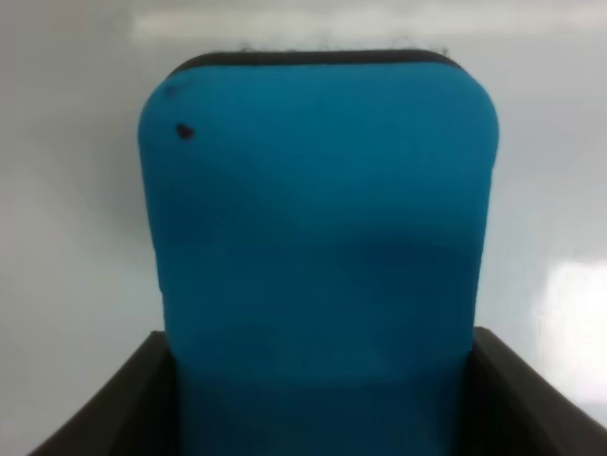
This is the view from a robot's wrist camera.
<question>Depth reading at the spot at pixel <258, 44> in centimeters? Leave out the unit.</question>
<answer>24</answer>
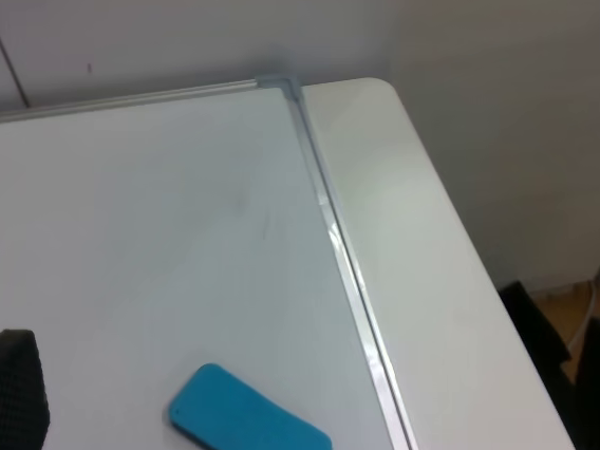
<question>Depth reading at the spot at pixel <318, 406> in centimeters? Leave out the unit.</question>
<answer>46</answer>
